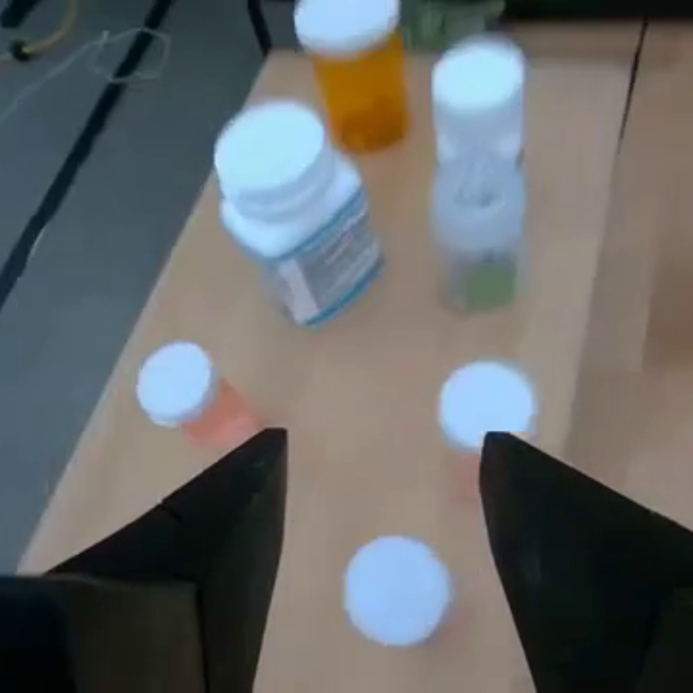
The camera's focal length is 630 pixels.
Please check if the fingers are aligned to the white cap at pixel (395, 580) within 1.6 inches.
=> nope
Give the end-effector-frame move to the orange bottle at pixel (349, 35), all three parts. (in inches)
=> 0.1 inches to the left, 3.6 inches up and 7.9 inches forward in the hand's frame.
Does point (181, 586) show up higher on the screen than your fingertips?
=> Nope.
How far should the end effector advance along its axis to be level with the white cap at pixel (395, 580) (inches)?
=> The white cap at pixel (395, 580) is 2.2 inches ahead.
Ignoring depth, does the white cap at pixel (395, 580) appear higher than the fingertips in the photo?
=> Nope.
